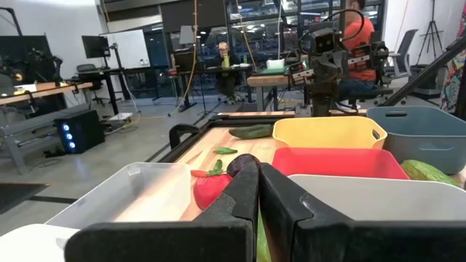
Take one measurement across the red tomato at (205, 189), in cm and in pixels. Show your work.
Physical size: about 5.5 cm
Edges: (195, 200), (220, 175)
Apparent size = sqrt((220 - 195)^2 + (200 - 175)^2) = 35 px
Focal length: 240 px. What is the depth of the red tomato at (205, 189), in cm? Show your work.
Depth = focal length * physical size / apparent size = 240 * 5.5 / 35 = 37.7 cm
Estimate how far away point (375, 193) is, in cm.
28.8
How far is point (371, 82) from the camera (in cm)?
200.1
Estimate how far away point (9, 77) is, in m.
2.765
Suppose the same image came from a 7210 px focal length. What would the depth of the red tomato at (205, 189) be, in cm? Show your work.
Depth = focal length * physical size / apparent size = 7210 * 5.5 / 35 = 1133.0 cm
